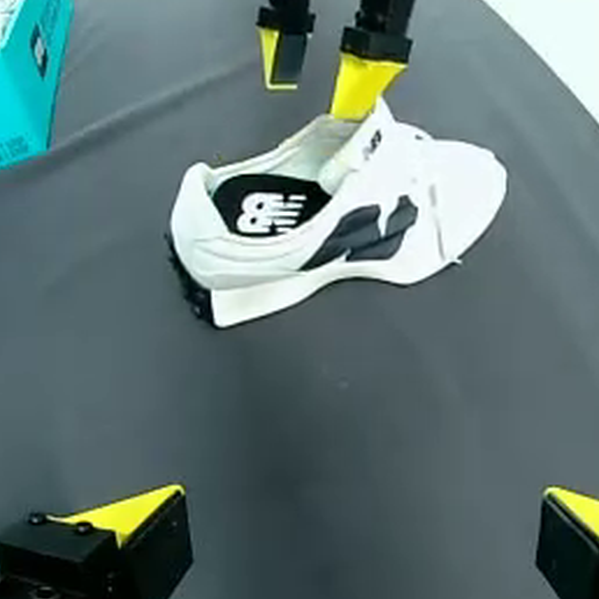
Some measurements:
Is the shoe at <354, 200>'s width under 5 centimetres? No
